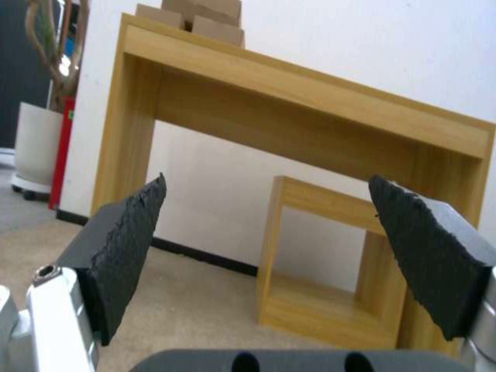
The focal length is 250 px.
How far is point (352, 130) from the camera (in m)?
1.232
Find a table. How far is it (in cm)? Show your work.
Position in the image: (310, 104)
Opposite edges: (106, 112), (486, 173)
Apparent span = sqrt((486 - 106)^2 + (173 - 112)^2) = 385 px
True span ≈ 136.8 cm
Depth = focal length * true span / apparent span = 250 * 136.8 / 385 = 88.8 cm
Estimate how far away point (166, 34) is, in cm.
90.3
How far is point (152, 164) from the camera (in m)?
1.545
